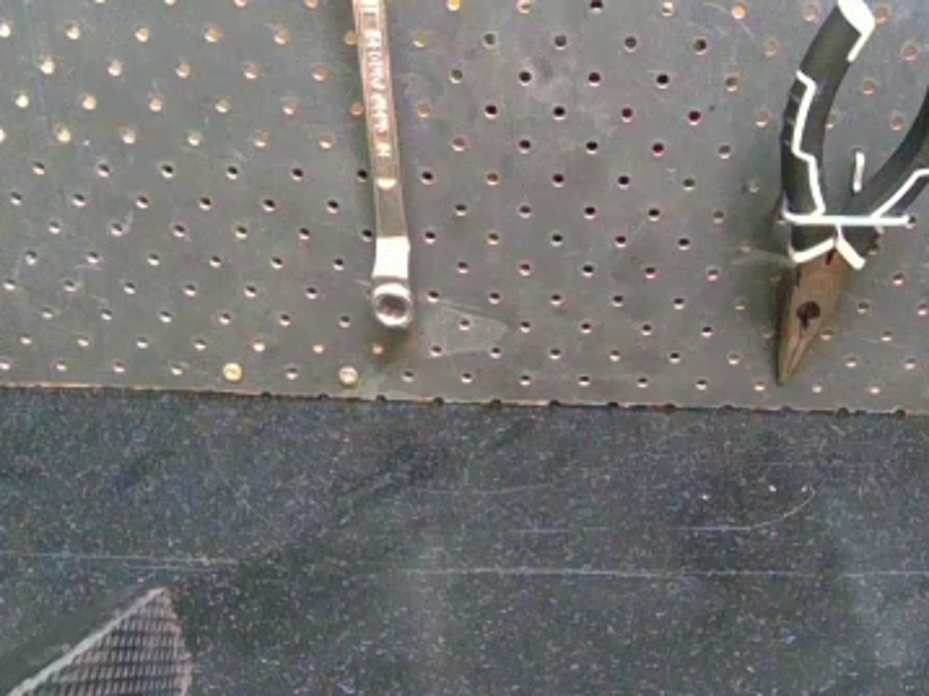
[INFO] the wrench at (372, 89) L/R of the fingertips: left
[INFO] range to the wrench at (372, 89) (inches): 12
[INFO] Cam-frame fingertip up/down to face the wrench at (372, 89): up
